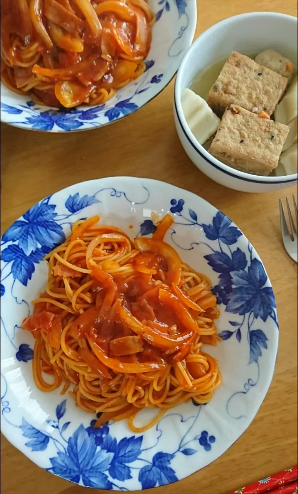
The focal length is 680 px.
Determine the physical width of the napolitan spaghetti located at 124,324. (Unit: inches)
6.5

how far away is the fork tine located at 283,221 from the napolitan spaghetti located at 124,324
(Unit: inches)
6.9

For this image, determine the depth of the fork tine located at 283,221. (Unit: inches)
23.9

